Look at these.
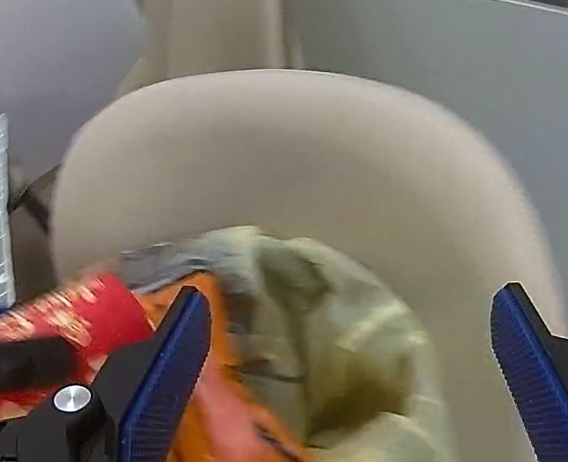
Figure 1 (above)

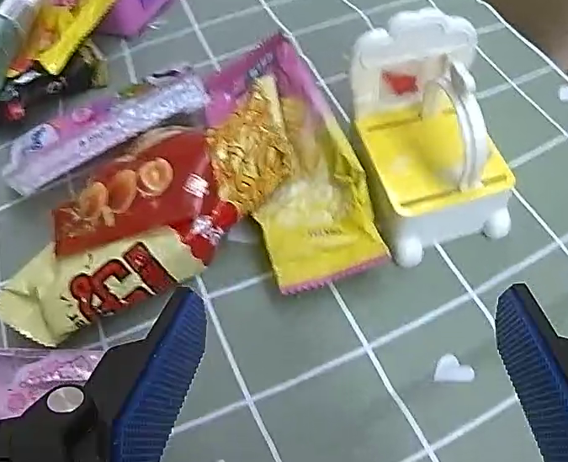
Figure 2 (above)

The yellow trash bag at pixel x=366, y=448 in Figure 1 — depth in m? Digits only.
0.188
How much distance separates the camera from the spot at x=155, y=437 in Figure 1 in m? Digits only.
0.087
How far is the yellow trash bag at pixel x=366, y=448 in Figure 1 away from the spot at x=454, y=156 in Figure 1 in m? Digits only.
0.133
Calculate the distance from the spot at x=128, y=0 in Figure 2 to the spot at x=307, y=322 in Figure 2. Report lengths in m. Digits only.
0.232
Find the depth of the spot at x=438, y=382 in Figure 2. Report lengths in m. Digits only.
0.187
